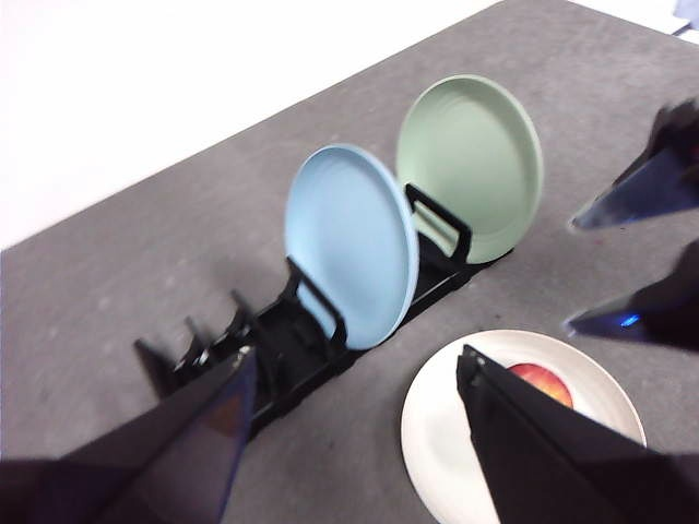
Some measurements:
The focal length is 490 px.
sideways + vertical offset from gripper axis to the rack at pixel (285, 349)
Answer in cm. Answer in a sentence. In the gripper's frame, pointing the fingers straight at the rack at pixel (285, 349) calls for a shift of 7.8 cm to the left and 20.3 cm down.
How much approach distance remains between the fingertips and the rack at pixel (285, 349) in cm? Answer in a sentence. In the gripper's forward direction, the gap from the tips to the rack at pixel (285, 349) measures 35.1 cm.
